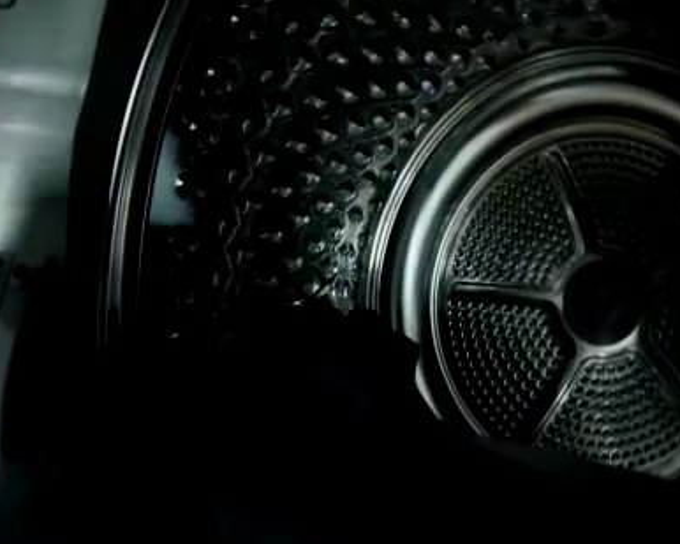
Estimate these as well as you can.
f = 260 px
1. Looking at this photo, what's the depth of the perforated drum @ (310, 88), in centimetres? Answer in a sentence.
It's 23.6 centimetres away.
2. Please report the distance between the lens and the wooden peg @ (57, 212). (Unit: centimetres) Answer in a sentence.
I can't tell, because I don't see any wooden peg.
